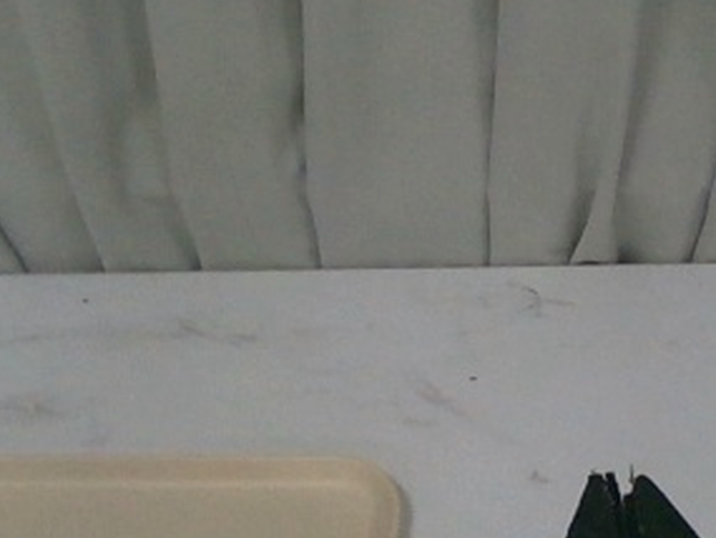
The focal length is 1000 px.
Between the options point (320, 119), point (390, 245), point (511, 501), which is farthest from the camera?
point (390, 245)

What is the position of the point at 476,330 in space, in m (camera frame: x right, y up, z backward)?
(0.064, -0.033, -0.536)

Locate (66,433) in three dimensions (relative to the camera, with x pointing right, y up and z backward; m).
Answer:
(-0.137, -0.078, -0.498)

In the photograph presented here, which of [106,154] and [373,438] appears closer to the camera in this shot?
[373,438]

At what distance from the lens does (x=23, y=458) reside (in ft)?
1.544

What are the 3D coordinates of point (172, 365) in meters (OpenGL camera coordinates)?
(-0.094, -0.050, -0.535)

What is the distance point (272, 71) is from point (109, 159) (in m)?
0.106

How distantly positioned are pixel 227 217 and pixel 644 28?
246 millimetres

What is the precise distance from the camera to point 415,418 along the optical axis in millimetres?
483

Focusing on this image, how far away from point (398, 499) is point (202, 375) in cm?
14.4

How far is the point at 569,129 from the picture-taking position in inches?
19.80

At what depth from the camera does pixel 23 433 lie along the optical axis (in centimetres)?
50.1

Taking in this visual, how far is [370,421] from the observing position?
1.589 feet

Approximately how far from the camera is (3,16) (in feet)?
1.677

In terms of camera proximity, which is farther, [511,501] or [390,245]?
[390,245]

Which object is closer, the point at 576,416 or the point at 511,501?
the point at 511,501

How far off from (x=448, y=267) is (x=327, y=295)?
0.234ft

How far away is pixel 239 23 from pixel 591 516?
42.9cm

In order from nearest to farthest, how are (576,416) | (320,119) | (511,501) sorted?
(511,501), (576,416), (320,119)

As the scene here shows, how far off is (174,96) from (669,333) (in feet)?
0.926

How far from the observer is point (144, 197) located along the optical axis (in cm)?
56.5

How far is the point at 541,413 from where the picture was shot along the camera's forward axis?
1.561ft

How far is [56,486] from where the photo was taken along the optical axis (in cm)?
46.7
